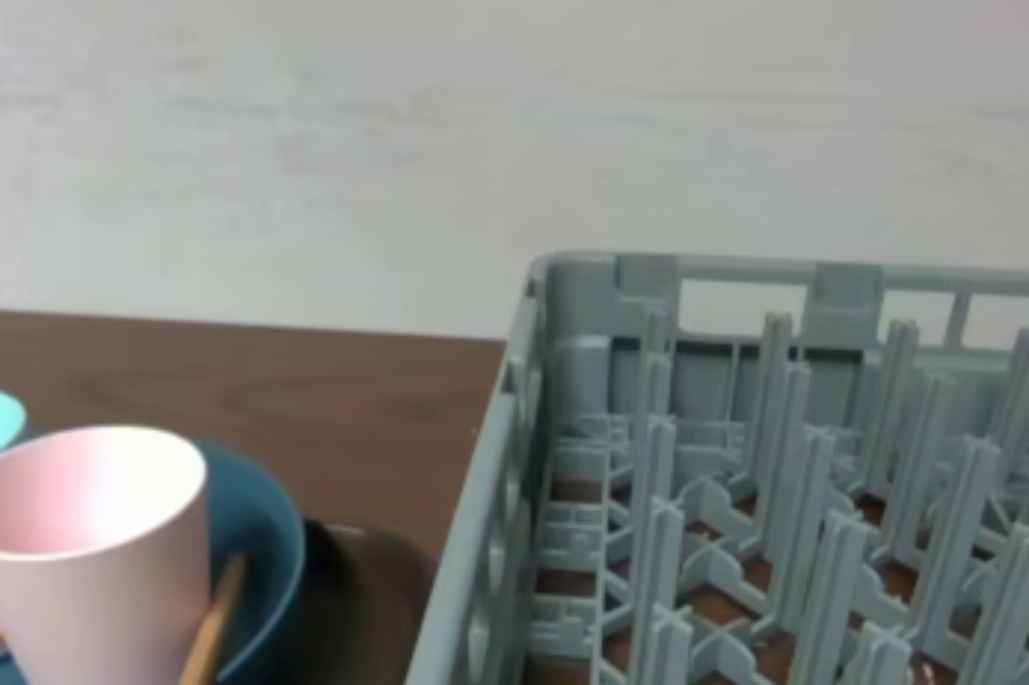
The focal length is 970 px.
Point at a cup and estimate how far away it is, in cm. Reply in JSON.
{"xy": [81, 511], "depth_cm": 32.8}
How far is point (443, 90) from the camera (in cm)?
55.5
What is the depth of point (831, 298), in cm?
44.8
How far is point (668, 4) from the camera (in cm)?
51.8
